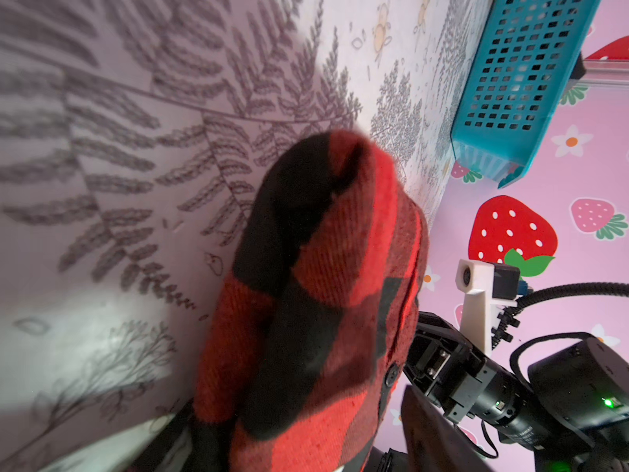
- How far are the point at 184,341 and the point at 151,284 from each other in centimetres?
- 2.3 cm
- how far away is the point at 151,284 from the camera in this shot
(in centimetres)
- 6.1 cm
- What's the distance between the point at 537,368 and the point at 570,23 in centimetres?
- 35.2 cm
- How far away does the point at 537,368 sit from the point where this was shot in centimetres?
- 24.8 cm
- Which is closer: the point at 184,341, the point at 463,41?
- the point at 184,341
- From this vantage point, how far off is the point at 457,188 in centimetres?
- 64.2 cm
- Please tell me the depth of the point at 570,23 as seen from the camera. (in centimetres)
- 30.9 cm
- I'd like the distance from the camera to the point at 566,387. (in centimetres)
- 22.2 cm
